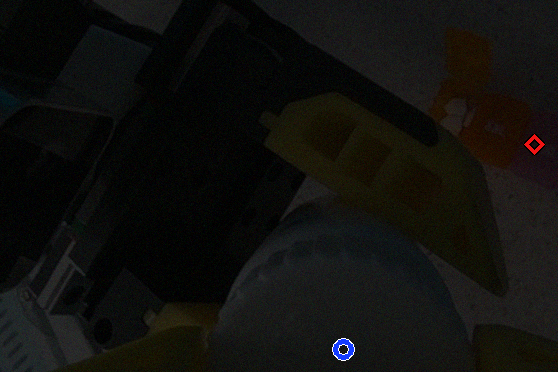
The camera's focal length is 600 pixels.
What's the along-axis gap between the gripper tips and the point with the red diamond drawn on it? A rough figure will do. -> Approximately 230 millimeters.
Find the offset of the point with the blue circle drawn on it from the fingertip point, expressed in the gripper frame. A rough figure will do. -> It's 1 millimeter to the right, 8 millimeters up and 6 millimeters back.
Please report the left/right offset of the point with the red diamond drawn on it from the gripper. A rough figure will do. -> 112 millimeters to the right, roughly.
